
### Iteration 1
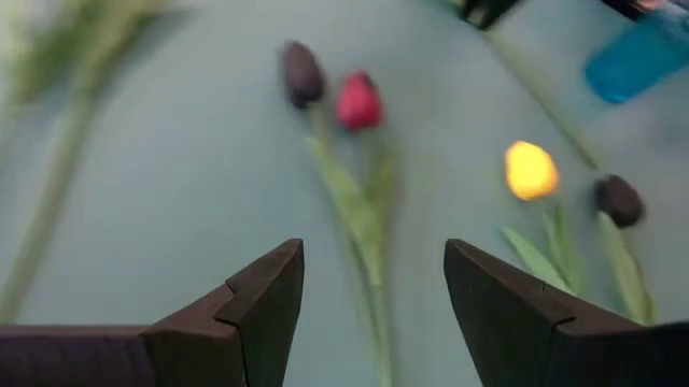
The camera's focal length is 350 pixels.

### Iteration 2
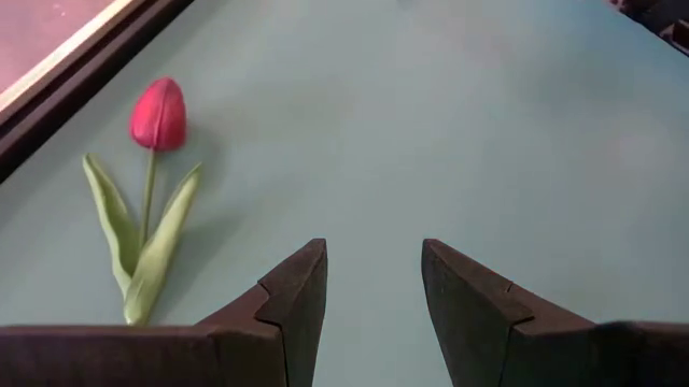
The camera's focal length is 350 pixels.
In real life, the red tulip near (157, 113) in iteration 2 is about 0.04 m long.
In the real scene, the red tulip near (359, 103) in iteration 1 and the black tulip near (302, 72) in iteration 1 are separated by 0.04 m, point to point.
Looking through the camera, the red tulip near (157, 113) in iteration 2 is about 0.21 m away.
